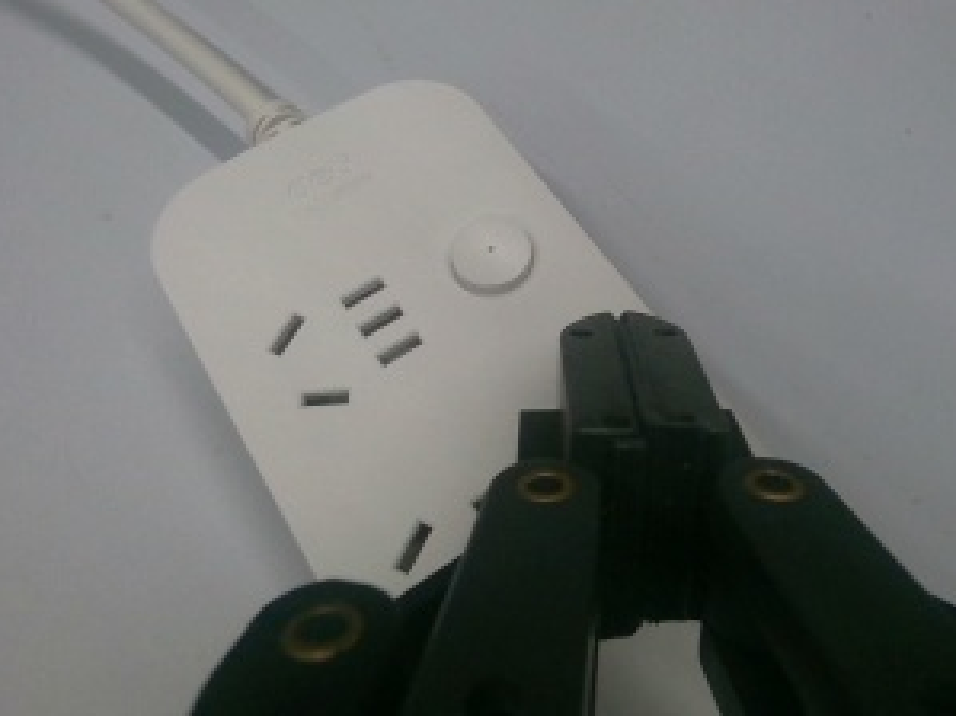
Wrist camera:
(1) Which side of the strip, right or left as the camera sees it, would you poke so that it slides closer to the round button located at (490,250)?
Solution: left
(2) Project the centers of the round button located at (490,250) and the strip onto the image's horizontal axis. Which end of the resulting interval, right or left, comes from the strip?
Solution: left
